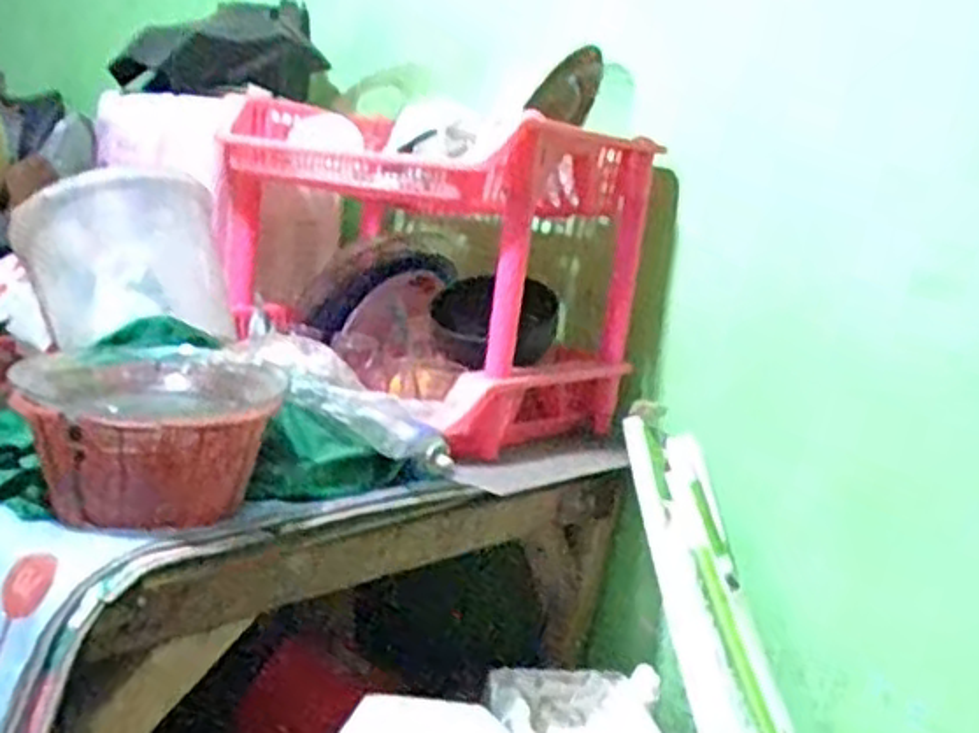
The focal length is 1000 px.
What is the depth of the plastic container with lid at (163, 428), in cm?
80.2
